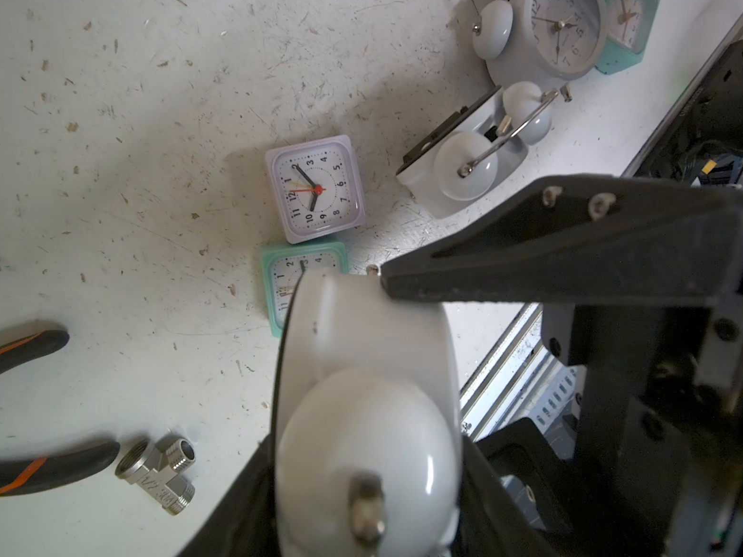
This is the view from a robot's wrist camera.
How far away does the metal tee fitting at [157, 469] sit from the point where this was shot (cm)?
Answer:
Roughly 21.9 cm from the viewpoint.
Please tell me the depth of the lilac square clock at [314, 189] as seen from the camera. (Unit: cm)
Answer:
Looks like 21.9 cm.
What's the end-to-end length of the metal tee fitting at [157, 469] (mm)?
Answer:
It measures roughly 55 mm.
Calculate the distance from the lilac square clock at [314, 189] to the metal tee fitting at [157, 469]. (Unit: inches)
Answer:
I get 8.3 in.
